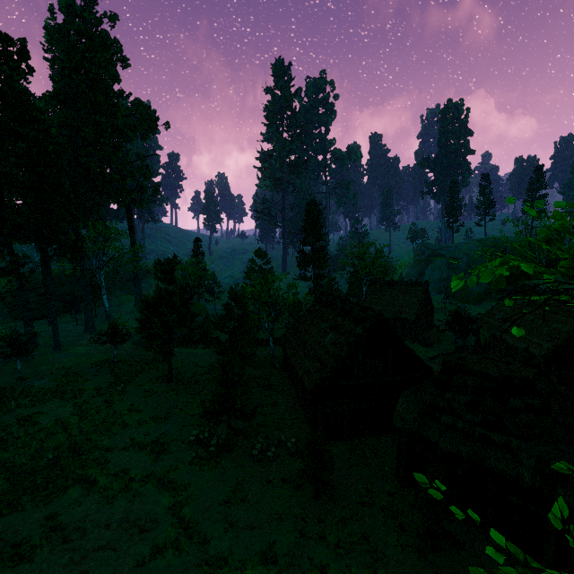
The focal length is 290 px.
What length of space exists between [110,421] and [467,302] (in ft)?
204

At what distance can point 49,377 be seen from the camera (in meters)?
28.1

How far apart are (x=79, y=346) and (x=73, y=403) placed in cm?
1767

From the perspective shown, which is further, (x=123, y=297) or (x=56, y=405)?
(x=123, y=297)

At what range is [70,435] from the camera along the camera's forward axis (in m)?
18.9

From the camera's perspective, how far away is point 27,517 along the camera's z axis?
13234 mm

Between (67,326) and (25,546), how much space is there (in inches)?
1617

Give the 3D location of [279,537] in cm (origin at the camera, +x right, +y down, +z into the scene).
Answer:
(-33, 1073, 1229)

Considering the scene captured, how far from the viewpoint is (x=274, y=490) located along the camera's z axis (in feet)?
48.6

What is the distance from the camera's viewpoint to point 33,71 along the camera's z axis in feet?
112

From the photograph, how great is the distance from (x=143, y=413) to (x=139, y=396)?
1932 millimetres

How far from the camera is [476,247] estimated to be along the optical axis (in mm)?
69562

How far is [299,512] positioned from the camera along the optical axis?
528 inches

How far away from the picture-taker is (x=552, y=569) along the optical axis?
1036 cm

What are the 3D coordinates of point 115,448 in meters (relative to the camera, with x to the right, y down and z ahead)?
(-10.73, 10.12, 17.94)

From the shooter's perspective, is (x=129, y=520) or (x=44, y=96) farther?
(x=44, y=96)

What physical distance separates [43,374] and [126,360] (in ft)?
23.9

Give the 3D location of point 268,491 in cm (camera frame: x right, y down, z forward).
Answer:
(-94, 1051, 1472)

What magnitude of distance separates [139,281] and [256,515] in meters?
53.0

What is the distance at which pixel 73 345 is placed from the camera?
3691 cm

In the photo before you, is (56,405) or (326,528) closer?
(326,528)

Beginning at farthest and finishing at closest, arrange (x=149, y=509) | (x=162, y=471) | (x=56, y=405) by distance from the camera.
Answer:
(x=56, y=405) > (x=162, y=471) > (x=149, y=509)

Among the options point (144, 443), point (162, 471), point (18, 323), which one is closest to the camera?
point (162, 471)
